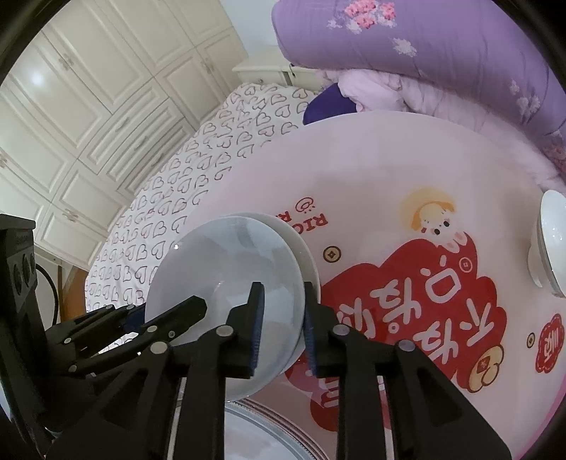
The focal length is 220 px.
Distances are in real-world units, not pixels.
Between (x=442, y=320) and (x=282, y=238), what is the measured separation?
0.157 metres

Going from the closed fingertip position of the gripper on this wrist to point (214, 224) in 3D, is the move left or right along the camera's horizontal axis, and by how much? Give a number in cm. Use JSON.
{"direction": "left", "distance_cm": 5.1}

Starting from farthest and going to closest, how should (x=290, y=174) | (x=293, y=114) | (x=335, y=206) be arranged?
(x=293, y=114), (x=290, y=174), (x=335, y=206)

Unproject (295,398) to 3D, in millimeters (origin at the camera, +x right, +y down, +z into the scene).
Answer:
(14, 143, 150)

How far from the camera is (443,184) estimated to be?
0.608 ft

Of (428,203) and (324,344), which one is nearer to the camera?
(324,344)

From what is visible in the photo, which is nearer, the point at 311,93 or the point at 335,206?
the point at 335,206

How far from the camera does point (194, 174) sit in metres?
1.025

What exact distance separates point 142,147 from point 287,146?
1.536 metres

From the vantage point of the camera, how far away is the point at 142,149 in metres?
1.303

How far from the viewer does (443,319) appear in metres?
0.137

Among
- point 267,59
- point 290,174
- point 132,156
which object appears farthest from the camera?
point 132,156

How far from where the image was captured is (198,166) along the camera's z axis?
40.85 inches

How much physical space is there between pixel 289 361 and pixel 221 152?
1.073 m

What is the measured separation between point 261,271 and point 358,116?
0.836ft

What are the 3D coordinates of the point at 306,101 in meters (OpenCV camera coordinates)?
(0.134, -0.651, 0.930)

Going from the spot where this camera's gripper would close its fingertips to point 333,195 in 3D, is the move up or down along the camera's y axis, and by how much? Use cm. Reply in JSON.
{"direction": "up", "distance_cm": 7.7}

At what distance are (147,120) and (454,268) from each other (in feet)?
5.751

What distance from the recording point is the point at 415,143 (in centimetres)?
21.8

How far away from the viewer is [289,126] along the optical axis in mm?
913

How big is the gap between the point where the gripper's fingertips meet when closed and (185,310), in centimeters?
8.2

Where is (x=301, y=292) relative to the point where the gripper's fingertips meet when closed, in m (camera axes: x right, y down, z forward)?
(0.010, -0.006, -0.020)

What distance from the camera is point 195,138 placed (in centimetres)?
120.4

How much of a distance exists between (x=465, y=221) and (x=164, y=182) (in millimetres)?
1302

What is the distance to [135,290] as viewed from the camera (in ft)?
2.715

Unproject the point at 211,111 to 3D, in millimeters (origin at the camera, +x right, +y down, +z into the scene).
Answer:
(-546, -984, 1495)

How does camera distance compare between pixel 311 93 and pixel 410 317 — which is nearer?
pixel 410 317
